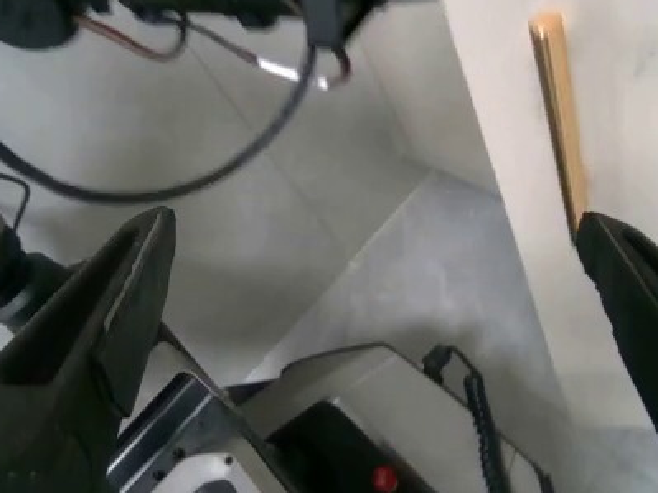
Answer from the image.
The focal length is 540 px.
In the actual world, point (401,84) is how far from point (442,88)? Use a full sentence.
The real-world distance between point (401,84) and point (442,88) is approximately 9.5 centimeters.
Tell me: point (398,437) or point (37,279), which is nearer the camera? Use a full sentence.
Looking at point (398,437) and point (37,279), what sits nearer the lens is point (37,279).
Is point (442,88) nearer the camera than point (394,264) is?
yep
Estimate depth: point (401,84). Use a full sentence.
From the lens, point (401,84) is about 83.3 centimeters away.
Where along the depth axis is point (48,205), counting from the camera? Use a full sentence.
In camera coordinates, point (48,205) has a depth of 68.7 centimeters.
